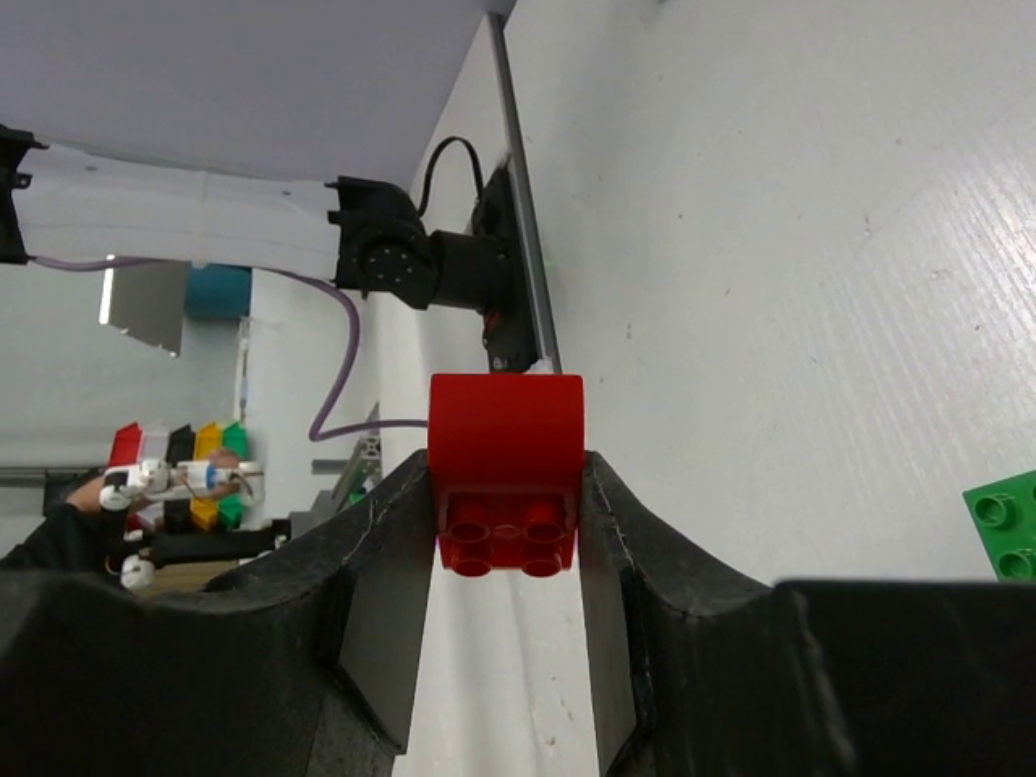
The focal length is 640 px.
Scanning the photo from the right edge inward, does the small green lego at pixel (1001, 505) show up earlier than the small red plastic brick at pixel (505, 433)?
yes
Suppose the image is cut in two down the middle and only the left piece is saved. Is the small green lego at pixel (1001, 505) in the saved piece?
no
